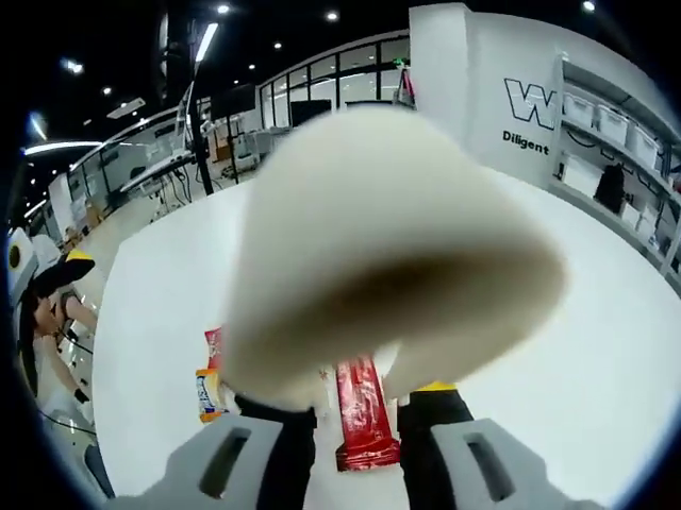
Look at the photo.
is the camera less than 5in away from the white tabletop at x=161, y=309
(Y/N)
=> N
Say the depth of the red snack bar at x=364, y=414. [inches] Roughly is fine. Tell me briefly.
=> Looks like 4in.
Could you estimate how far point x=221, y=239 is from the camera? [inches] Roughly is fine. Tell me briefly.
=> That's 12in.
